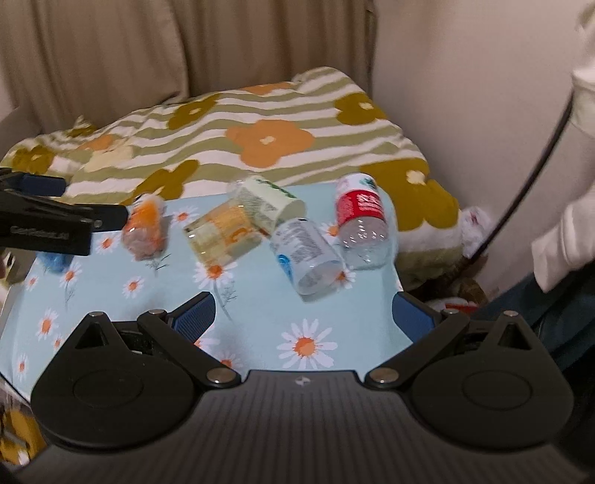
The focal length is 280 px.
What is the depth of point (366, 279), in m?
0.339
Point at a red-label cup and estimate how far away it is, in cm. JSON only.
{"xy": [362, 220], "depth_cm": 32.7}
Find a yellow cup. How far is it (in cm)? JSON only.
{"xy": [222, 235], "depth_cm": 34.0}
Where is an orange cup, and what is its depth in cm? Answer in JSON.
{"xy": [146, 227], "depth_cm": 35.3}
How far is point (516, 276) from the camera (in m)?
0.591
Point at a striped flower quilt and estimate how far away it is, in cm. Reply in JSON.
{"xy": [260, 127], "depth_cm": 94.6}
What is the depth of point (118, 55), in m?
1.002
